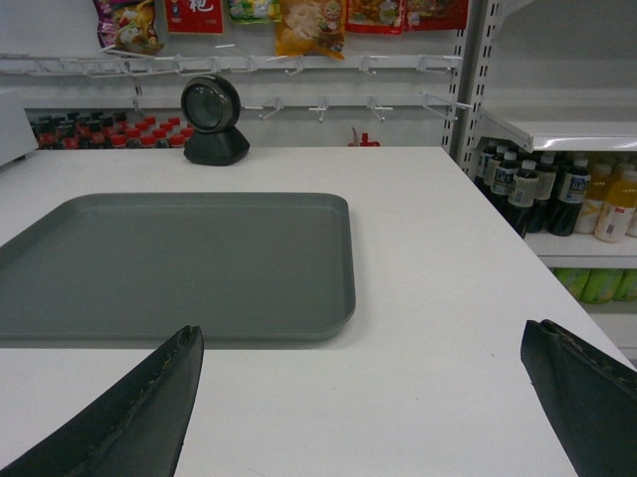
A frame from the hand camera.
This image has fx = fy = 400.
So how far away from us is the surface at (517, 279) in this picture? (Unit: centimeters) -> 37.8 cm
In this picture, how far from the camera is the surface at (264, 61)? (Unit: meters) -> 1.049 m
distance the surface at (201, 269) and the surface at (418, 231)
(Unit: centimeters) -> 24.2 cm
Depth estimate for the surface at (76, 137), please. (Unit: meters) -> 0.992 m
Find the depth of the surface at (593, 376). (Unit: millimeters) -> 79 mm
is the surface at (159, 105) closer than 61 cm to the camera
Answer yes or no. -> no
